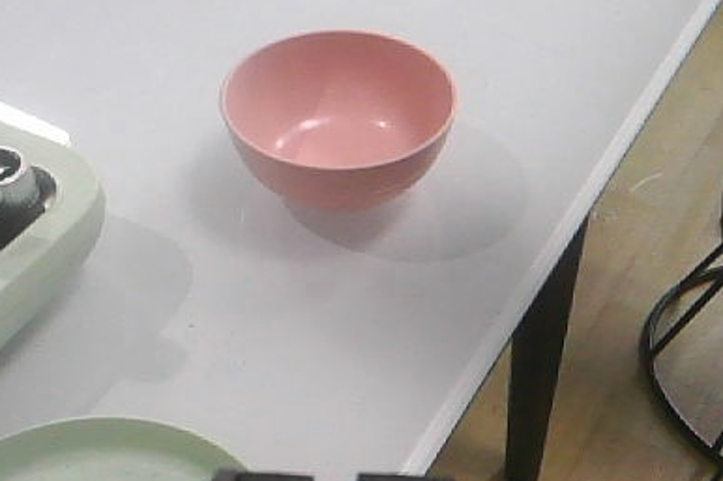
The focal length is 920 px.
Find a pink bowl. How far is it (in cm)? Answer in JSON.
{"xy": [338, 118], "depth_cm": 56.9}
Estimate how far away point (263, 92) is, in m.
0.571
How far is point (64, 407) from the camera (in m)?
0.450
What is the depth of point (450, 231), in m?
0.533
